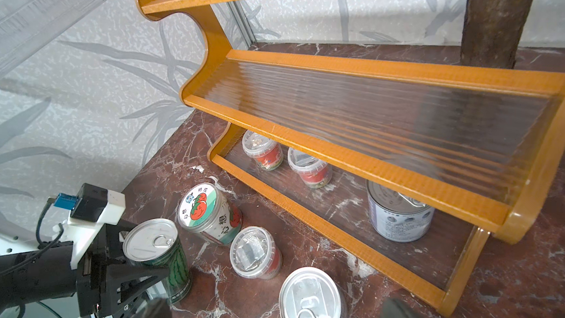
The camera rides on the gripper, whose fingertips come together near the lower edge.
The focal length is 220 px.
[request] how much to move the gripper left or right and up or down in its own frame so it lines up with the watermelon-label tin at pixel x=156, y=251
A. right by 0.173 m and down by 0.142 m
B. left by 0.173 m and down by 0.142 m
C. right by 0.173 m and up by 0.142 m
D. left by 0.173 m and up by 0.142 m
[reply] B
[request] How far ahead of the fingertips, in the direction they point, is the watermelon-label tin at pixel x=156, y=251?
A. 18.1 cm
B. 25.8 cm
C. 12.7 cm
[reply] A
